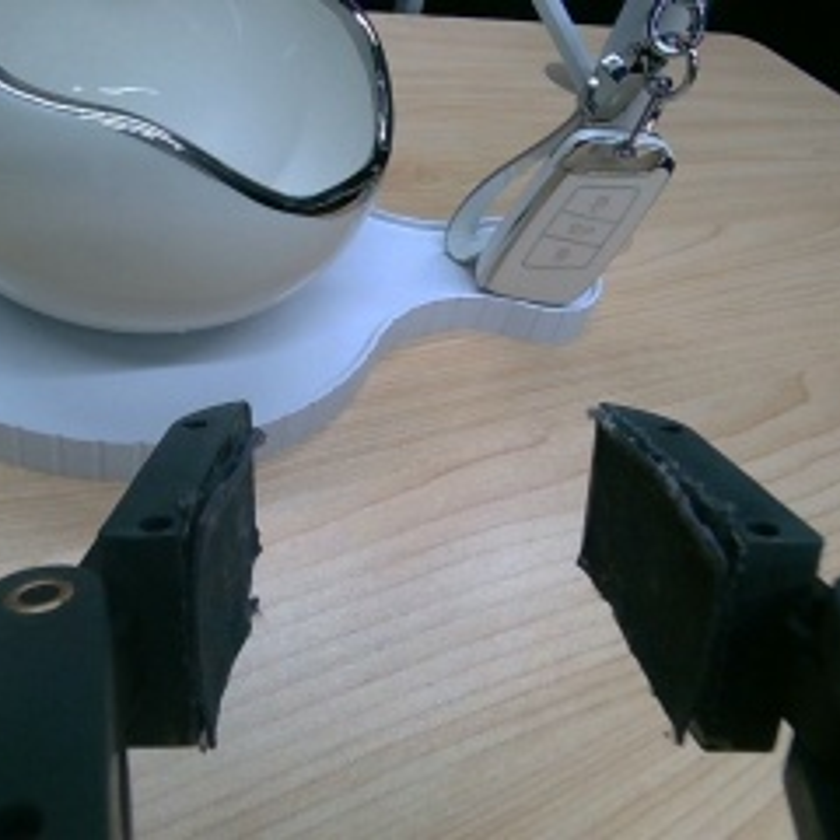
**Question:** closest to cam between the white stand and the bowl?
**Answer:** bowl

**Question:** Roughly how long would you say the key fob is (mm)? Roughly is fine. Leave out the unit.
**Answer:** 65

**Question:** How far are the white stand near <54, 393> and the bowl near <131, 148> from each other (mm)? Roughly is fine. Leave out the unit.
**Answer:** 77

